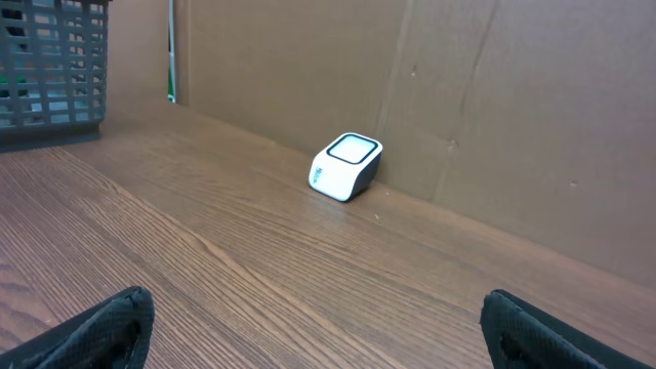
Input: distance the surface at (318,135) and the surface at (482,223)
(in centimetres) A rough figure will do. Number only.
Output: 38
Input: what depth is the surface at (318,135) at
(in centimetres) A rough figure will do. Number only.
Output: 75
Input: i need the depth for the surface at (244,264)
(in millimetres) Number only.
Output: 389
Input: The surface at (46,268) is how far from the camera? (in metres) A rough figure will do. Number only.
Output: 0.33
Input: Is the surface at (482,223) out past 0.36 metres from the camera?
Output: yes
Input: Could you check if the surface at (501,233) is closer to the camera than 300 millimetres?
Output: no
